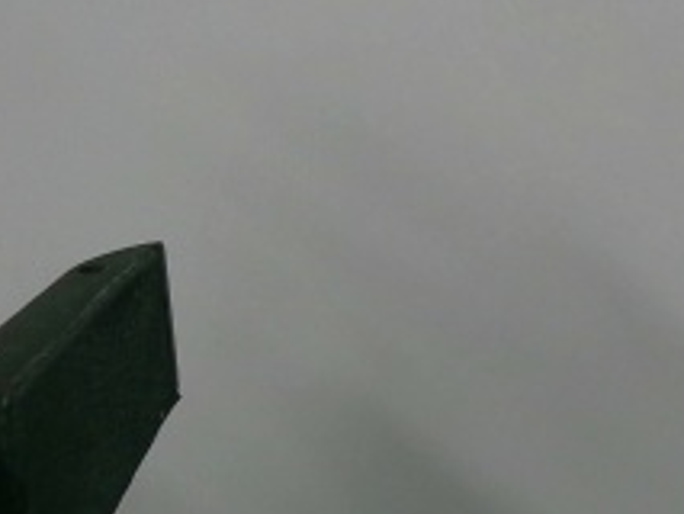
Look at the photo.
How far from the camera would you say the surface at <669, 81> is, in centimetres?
21.9 cm
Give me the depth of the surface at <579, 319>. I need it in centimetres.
16.5 cm
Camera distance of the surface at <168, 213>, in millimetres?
160 mm
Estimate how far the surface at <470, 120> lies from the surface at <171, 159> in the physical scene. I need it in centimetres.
8.1 cm
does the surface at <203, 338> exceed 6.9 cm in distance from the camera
yes
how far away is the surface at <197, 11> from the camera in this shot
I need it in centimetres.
19.4 cm
